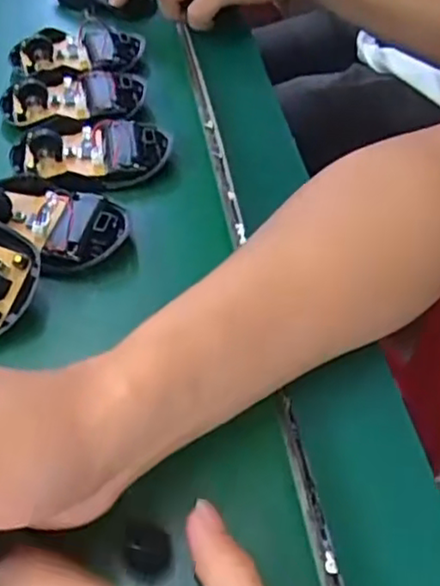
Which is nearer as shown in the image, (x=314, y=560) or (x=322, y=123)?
(x=314, y=560)

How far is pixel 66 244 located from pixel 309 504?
0.175m

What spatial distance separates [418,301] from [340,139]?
52.7 cm

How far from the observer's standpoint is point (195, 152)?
44.0 centimetres

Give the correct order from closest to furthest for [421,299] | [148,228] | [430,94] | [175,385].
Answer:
1. [175,385]
2. [421,299]
3. [148,228]
4. [430,94]

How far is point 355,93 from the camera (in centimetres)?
76.5

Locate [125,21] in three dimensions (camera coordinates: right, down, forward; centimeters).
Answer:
(-7.8, -22.7, 55.1)

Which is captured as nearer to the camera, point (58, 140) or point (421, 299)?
point (421, 299)

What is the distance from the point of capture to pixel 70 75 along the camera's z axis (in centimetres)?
46.0

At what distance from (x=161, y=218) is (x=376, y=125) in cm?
49.0

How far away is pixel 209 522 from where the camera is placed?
25.8 cm

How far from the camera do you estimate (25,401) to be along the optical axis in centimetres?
22.5

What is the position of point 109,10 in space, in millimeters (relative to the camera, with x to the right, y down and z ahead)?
(-91, -233, 546)

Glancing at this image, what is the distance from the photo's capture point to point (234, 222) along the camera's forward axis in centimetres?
39.8

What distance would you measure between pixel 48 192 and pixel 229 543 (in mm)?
221

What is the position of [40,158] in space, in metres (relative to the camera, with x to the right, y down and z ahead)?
(-0.107, -0.081, 0.402)

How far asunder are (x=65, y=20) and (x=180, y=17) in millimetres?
120

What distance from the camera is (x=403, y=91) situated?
762mm

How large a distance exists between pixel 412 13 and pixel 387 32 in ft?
0.073

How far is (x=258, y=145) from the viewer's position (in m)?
0.452

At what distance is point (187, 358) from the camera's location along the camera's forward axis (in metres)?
0.251

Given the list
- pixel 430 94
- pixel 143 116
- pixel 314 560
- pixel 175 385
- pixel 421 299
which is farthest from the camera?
pixel 430 94

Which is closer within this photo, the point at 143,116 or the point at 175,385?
the point at 175,385
